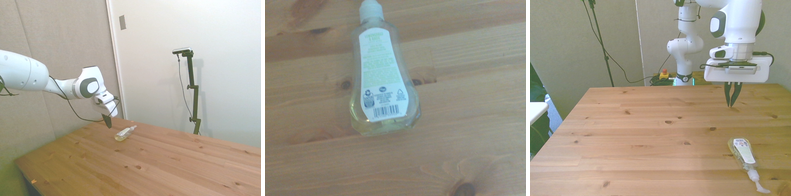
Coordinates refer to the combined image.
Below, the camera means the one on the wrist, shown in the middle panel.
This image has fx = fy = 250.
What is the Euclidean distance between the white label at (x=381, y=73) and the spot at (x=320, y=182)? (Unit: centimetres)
They're about 13.6 cm apart.
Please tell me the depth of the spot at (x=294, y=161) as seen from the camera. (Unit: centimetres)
Around 27.7 cm.
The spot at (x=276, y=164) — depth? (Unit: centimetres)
Maybe 27.6 cm.
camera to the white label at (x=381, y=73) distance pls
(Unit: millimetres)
264 mm.
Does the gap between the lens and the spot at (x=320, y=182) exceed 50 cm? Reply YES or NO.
NO.
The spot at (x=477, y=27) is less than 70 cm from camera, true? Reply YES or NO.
YES.
